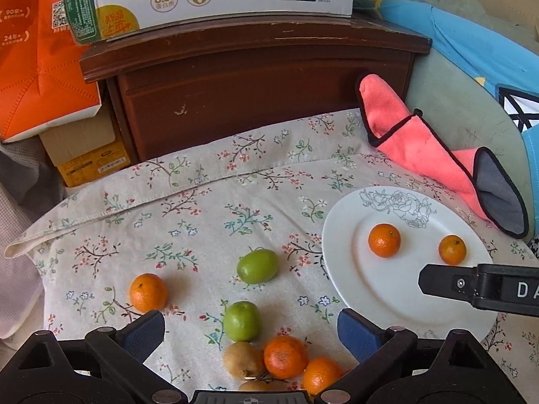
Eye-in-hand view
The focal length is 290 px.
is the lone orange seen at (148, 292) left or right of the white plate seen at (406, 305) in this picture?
left
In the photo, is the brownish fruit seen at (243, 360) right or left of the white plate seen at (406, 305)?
left
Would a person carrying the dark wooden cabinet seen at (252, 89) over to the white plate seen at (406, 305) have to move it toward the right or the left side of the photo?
right
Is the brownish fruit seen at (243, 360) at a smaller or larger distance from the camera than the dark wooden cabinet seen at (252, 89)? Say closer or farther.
closer
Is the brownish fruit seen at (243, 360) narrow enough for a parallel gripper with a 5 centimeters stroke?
Yep.
